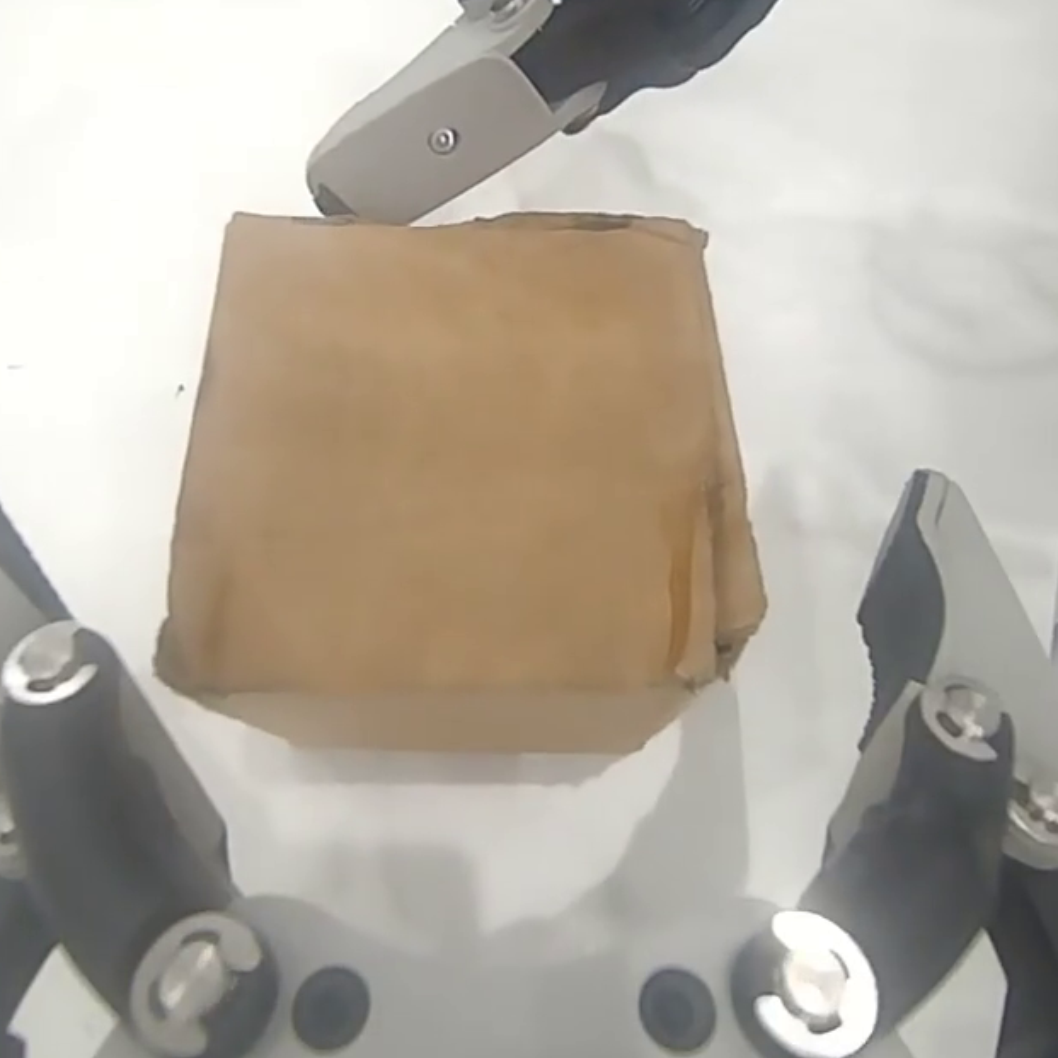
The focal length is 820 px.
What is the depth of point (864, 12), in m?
0.303
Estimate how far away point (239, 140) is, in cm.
26.4
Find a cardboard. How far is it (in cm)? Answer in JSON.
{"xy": [459, 510], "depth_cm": 11.9}
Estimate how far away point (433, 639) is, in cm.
11.2
